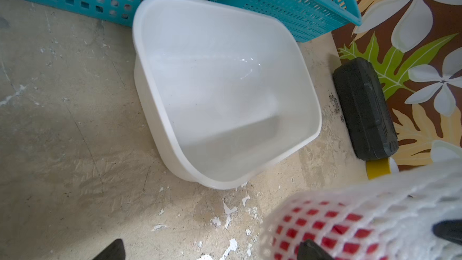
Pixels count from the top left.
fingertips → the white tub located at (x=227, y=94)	7.9 inches.
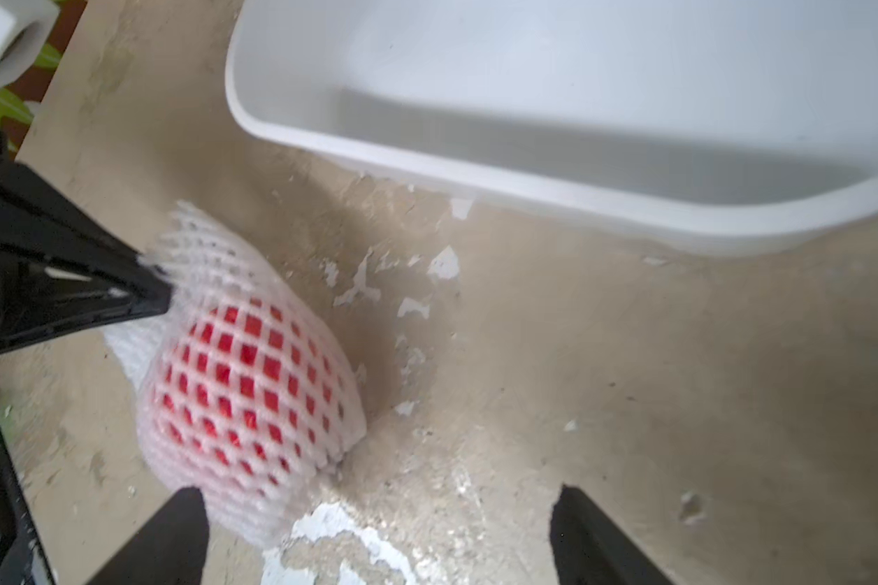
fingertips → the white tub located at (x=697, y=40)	7.1 inches.
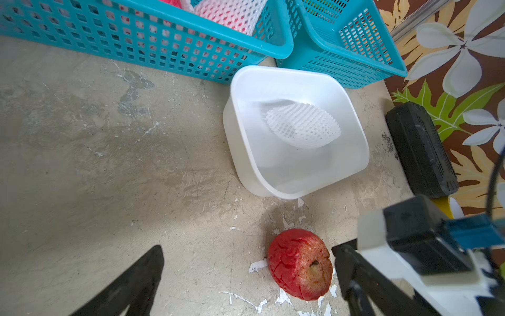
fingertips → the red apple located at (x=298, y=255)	4.4 inches.
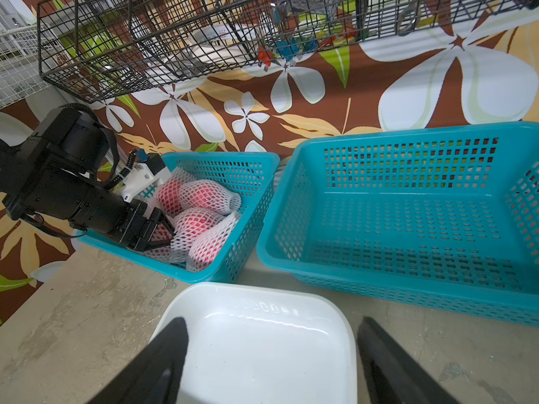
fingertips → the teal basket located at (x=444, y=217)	15.0 inches.
